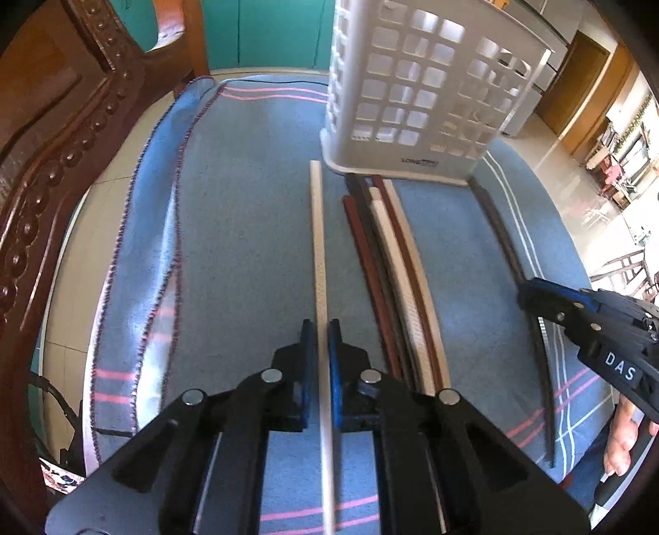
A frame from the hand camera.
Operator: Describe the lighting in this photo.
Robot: bright indoor light
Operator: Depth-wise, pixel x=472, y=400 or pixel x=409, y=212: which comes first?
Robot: Pixel x=472, y=400, it seems.
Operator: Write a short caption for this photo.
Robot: Gripper sorting chopsticks beside a basket
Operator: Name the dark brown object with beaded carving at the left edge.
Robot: carved wooden chair
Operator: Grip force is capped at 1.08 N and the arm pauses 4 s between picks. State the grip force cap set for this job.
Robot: 1.08 N
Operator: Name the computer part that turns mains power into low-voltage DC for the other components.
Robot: power supply unit
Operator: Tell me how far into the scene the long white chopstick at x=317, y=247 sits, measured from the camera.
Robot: Somewhere near 14.6cm.
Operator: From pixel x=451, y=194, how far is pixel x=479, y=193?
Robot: Somewhere around 3.6cm.
